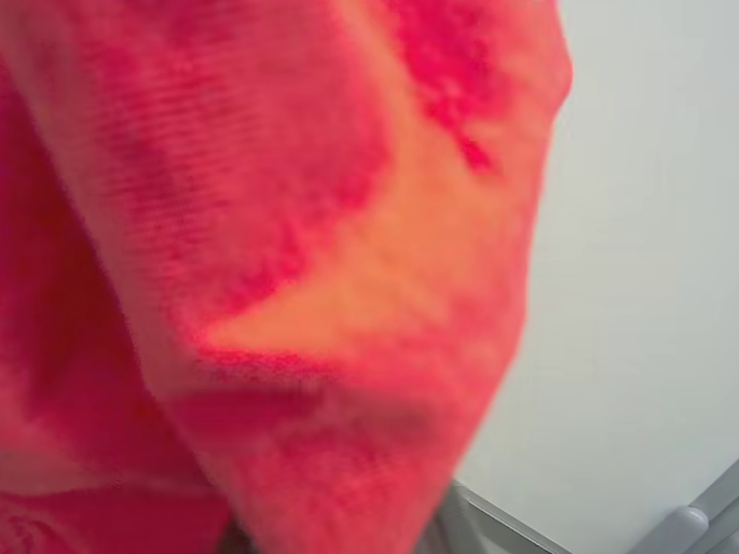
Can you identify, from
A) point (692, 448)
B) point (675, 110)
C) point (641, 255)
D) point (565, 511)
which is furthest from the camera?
point (565, 511)

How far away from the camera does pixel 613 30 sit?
1.619 ft

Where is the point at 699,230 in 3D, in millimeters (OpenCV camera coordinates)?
(316, -45, 525)

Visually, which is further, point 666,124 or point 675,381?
point 675,381

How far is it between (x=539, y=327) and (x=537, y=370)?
0.183 feet

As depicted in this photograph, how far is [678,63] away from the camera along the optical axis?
1.593ft

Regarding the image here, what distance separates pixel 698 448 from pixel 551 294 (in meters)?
0.233

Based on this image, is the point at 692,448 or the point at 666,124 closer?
the point at 666,124

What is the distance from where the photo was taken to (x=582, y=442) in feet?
2.103

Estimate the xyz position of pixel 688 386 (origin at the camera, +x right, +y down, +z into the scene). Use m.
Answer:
(0.337, 0.116, 0.576)

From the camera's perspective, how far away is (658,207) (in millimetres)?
531

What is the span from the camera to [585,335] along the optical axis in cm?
59.7

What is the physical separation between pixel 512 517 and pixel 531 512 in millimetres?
29

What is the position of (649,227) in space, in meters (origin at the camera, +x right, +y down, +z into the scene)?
(0.277, -0.048, 0.540)

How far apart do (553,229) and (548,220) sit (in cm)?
1.1

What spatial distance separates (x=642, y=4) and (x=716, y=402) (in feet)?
1.322

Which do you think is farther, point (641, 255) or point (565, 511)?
point (565, 511)

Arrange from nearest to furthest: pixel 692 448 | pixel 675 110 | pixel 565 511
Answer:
pixel 675 110
pixel 692 448
pixel 565 511

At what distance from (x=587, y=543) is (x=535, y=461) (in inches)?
5.17

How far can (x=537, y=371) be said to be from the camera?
632 mm

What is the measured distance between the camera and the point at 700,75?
0.483 metres

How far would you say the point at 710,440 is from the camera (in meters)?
0.586

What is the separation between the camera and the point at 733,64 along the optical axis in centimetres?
47.2
